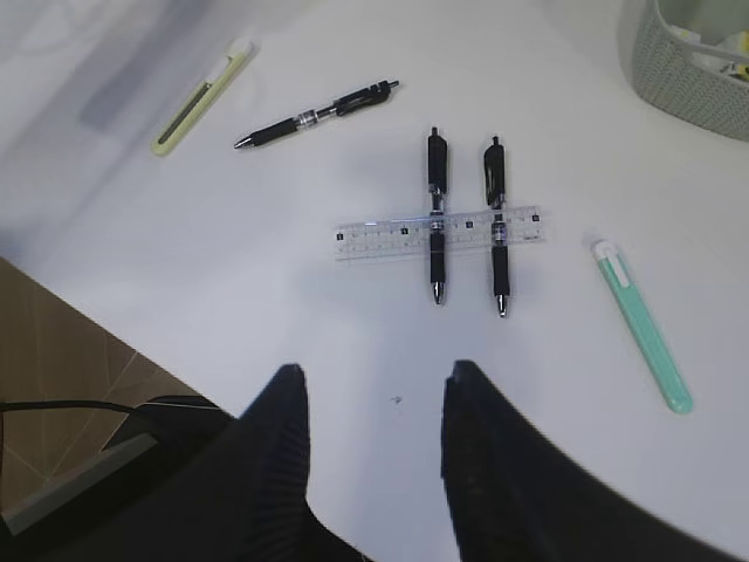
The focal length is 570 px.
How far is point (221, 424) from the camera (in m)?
1.031
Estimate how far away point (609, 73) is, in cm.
48.1
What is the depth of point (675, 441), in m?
0.392
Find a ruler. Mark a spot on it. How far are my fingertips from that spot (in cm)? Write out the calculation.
Where the fingertips would meet: pixel (370, 379), depth ≈ 12.1 cm
Ruler: pixel (393, 237), depth ≈ 44.7 cm
Forward = object depth − fingertip depth = 44.7 − 12.1 = 32.6 cm
Right of the fingertips ≈ 1.5 cm
Down from the fingertips ≈ -4.2 cm
Straight-line distance = √(forward² + right² + down²) = √(32.6² + 1.5² + (-4.2)²) = 32.9 cm
